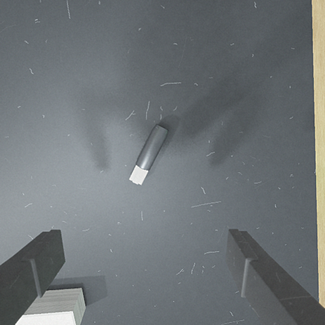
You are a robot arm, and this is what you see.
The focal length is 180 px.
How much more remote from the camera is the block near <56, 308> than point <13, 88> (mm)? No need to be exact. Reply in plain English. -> By about 38 mm.
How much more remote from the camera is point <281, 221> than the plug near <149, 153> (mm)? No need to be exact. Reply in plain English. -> By about 43 mm.
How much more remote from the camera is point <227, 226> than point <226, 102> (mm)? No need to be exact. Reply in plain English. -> By about 36 mm.
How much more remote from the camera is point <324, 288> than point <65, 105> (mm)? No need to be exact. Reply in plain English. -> By about 1364 mm.
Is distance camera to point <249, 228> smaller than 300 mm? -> yes
